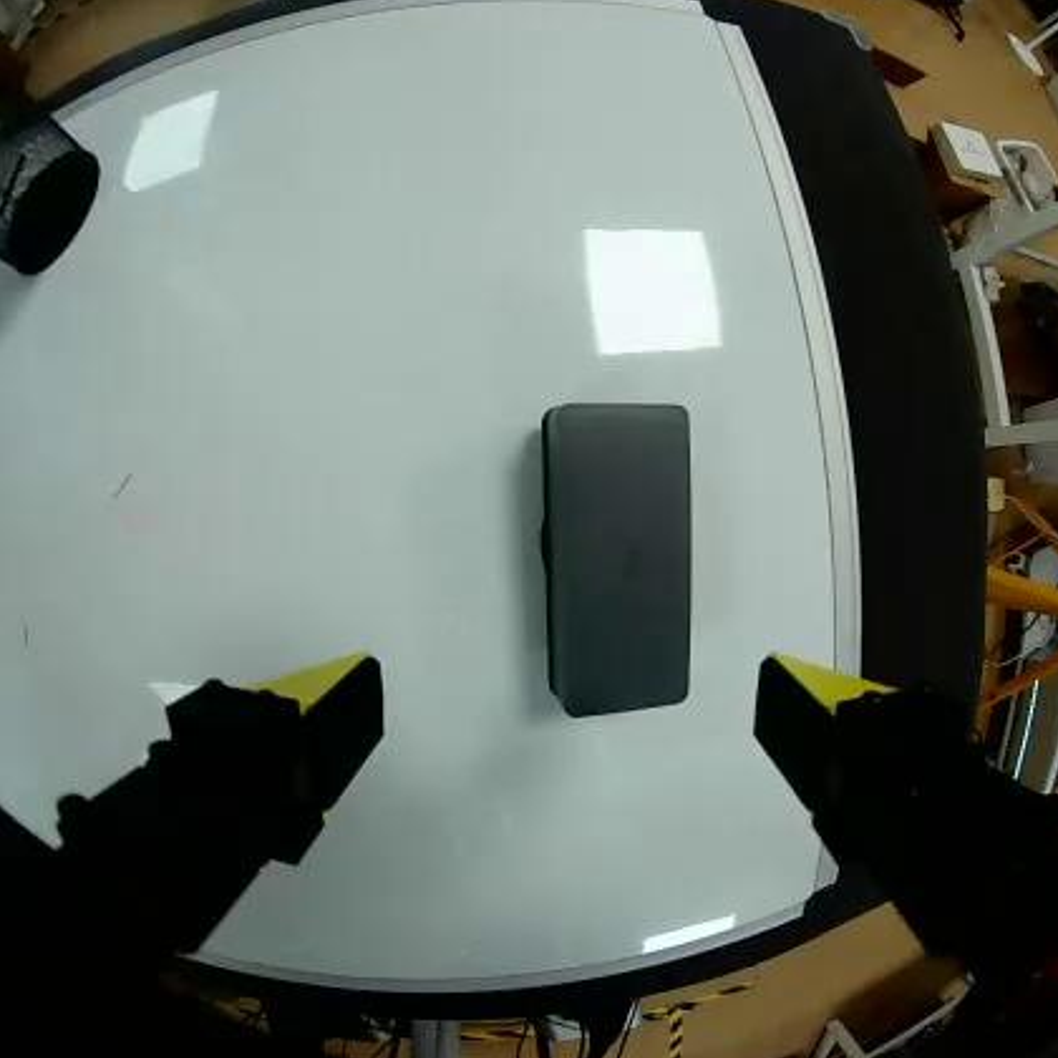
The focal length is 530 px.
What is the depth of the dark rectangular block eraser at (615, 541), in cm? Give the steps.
Actual size ~ 10.7 cm
Edges: (615, 406), (615, 711)
Size in pixels = 711 - 406 = 305 px
Depth = focal length * actual size / size in pixels = 530 * 10.7 / 305 = 18.6 cm
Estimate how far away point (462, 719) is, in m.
0.204
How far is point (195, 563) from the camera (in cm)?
19.0
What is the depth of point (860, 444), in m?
0.231
